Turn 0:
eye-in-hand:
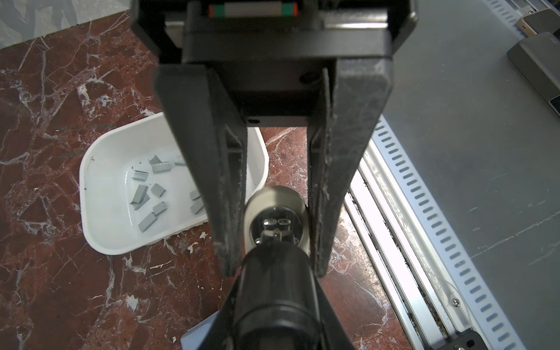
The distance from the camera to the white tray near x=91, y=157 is 27 cm.
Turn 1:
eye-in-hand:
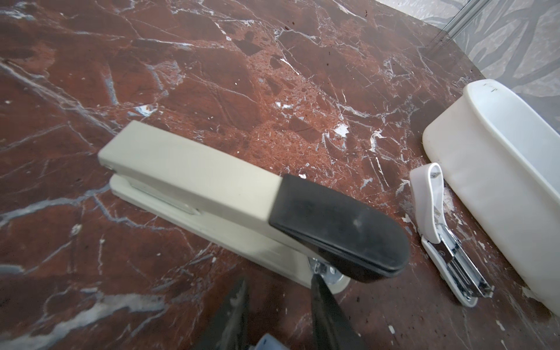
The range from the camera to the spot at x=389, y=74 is 31 cm.
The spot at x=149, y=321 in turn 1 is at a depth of 9 cm.
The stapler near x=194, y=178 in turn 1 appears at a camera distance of 9 cm.
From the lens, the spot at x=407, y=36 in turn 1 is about 43 cm away.
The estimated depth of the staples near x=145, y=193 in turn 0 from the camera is 32 cm.
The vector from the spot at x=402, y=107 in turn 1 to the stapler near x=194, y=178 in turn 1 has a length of 29 cm.
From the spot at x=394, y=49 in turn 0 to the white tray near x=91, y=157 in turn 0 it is 37 cm.
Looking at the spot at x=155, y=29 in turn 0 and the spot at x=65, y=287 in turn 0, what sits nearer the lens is the spot at x=155, y=29 in turn 0.
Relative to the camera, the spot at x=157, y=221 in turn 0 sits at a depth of 31 cm.
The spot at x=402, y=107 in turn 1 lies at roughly 27 cm from the camera.
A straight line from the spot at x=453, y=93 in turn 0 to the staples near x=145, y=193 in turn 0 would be 56 cm long.
